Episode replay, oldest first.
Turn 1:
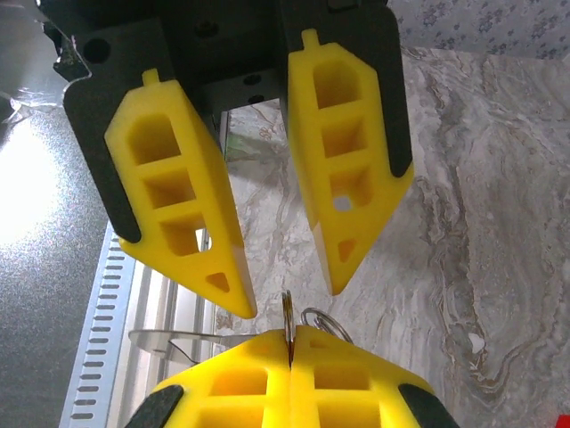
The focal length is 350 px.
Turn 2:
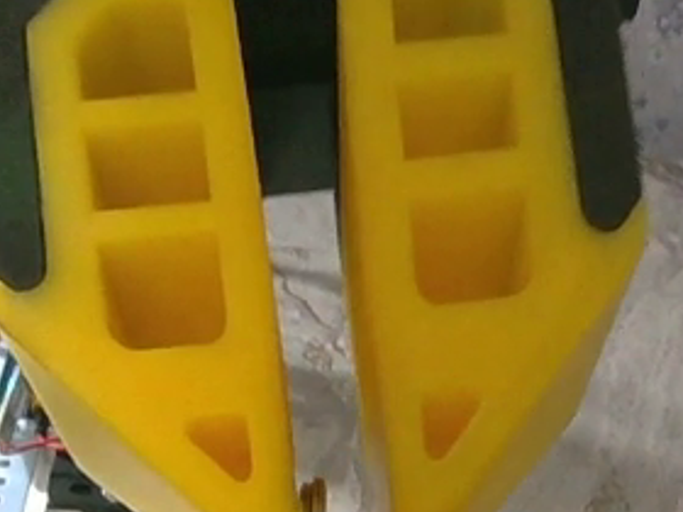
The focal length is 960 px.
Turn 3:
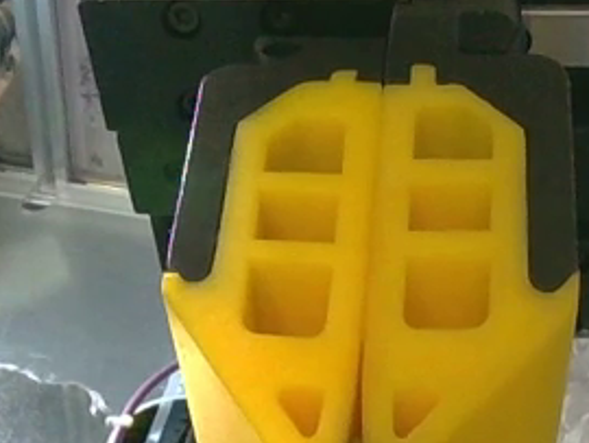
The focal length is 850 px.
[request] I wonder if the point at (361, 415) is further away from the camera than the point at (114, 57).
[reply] no
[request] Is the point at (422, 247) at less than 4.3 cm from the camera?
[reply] no
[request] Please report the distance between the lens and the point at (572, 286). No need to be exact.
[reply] 10 cm
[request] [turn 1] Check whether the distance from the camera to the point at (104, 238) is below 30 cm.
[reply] no
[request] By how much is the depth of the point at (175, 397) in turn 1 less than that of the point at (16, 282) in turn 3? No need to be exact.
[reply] 62 cm
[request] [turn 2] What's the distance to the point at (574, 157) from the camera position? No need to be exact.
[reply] 9 cm
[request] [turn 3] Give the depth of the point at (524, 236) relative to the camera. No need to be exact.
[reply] 10 cm
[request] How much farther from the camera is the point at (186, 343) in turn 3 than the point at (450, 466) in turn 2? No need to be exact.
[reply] 2 cm
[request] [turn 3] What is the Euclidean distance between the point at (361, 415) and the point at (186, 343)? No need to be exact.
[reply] 2 cm
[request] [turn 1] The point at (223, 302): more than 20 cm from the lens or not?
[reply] no
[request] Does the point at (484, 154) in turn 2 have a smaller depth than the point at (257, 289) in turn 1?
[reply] yes
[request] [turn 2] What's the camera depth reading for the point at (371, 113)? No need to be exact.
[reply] 9 cm
